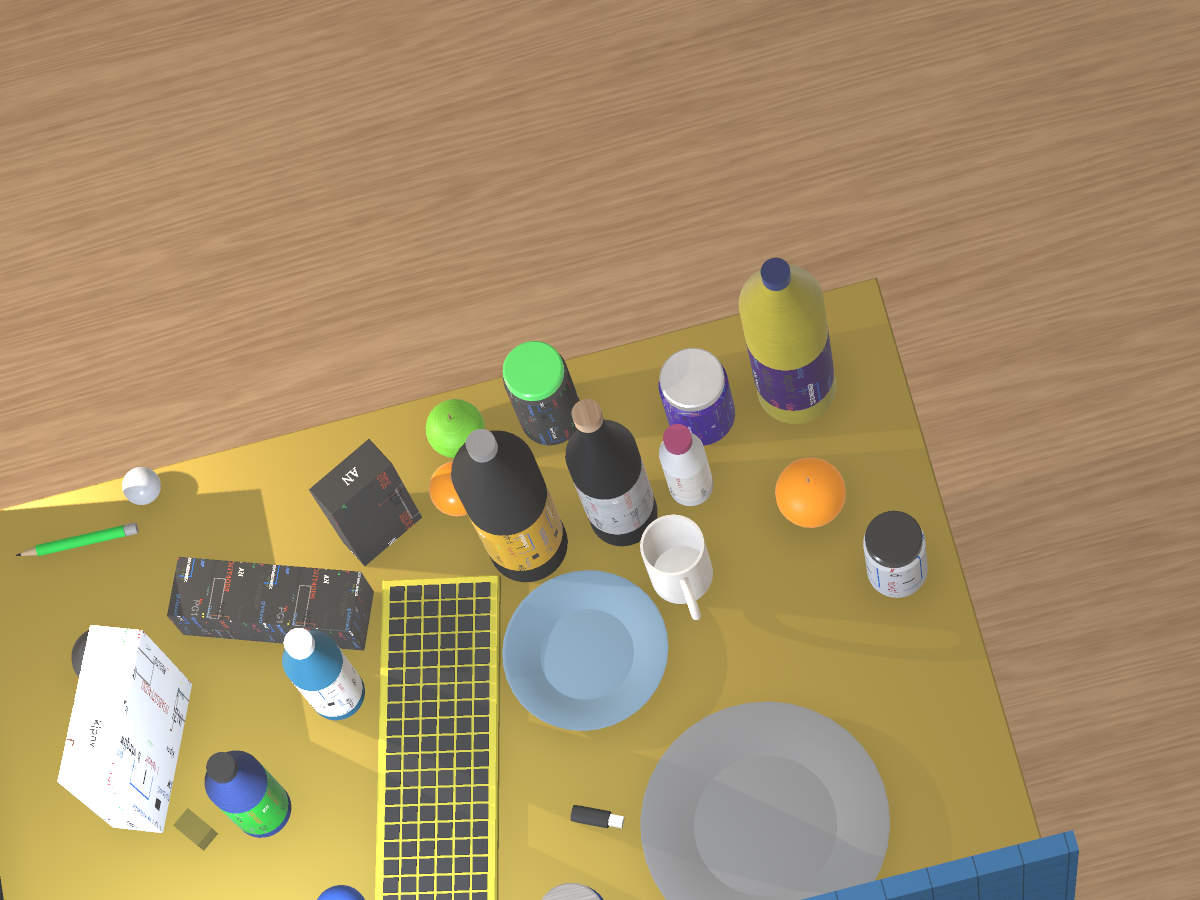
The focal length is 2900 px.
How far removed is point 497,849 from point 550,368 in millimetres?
513

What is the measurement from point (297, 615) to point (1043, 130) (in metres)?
1.413

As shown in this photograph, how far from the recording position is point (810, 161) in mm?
4015

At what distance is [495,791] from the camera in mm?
3082

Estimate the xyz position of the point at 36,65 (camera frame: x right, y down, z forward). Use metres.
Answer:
(-0.822, -0.561, 4.235)

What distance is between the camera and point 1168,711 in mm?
3674

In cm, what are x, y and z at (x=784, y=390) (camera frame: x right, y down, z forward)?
(19.8, -6.4, 311.1)

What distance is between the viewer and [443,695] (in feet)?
10.251

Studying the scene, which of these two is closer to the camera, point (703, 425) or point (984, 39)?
point (703, 425)

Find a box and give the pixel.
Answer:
[366, 502]

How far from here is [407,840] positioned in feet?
10.089

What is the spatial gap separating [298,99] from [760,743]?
4.873ft

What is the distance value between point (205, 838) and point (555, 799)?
376 mm

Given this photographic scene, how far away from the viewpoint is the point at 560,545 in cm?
314.8

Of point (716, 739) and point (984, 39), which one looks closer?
point (716, 739)

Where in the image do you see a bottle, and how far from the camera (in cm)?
[685,466], 308.1 cm

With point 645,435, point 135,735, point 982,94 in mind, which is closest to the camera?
point 135,735

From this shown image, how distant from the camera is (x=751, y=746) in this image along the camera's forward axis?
3069 mm

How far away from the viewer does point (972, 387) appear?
3865mm
